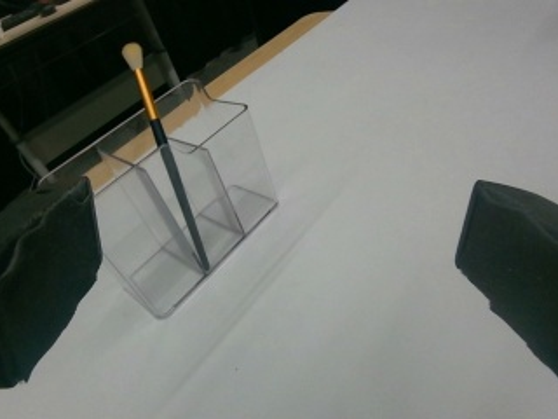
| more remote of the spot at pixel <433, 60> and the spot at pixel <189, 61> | the spot at pixel <189, 61> |
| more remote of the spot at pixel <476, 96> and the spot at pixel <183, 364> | the spot at pixel <476, 96> |
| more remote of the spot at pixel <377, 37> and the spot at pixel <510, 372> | the spot at pixel <377, 37> |
